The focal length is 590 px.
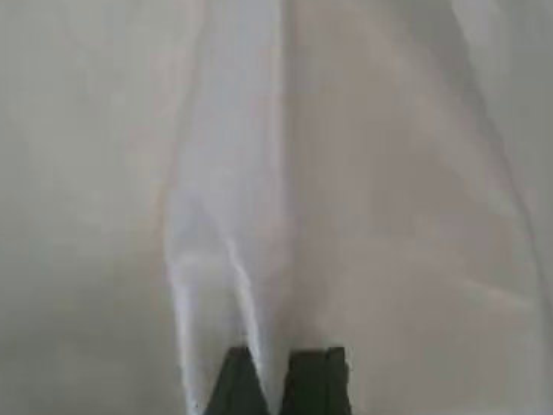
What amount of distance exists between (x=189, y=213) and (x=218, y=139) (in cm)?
2.5

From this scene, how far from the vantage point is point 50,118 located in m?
0.183

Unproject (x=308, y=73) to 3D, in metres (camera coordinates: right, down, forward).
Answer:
(0.011, -0.044, 0.188)

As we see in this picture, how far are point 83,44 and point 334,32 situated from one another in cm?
7.9

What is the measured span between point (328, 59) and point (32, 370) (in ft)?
0.433

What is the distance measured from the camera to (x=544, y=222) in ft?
0.664

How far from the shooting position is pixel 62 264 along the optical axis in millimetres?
182

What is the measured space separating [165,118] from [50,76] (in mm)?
36

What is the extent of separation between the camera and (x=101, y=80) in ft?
0.608

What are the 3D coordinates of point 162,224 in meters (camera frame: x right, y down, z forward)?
(-0.035, 0.005, 0.187)

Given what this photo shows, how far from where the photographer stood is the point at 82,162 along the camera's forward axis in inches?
7.23

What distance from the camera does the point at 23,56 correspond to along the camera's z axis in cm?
18.2

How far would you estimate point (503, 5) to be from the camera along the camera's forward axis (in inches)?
7.95

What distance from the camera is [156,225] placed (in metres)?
0.186
